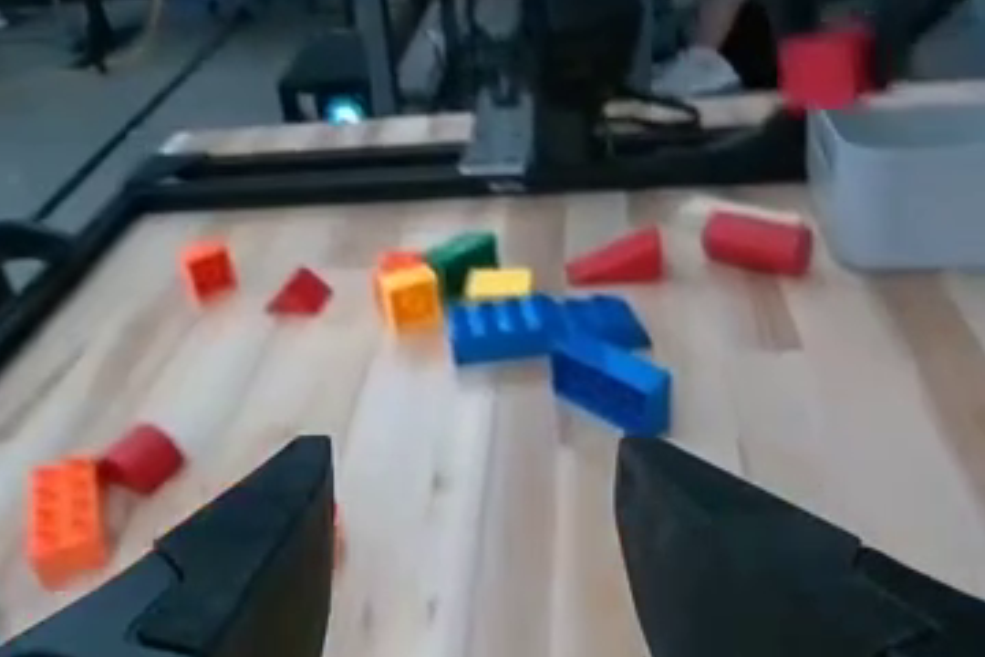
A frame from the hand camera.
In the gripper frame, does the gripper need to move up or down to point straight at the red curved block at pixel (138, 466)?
down
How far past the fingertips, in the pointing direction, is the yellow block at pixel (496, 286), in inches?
16.7
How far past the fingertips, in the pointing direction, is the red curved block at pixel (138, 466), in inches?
12.0
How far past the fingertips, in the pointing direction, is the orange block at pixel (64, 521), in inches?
10.4
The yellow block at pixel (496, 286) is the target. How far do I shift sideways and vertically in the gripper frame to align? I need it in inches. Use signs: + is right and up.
(+2.1, -4.2)
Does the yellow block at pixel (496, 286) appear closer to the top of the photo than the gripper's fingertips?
yes
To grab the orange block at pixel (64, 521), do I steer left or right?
left
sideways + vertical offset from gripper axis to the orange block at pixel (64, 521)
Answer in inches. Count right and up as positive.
(-6.5, -6.9)
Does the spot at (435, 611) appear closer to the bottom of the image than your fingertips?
yes
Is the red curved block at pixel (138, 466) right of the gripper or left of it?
left
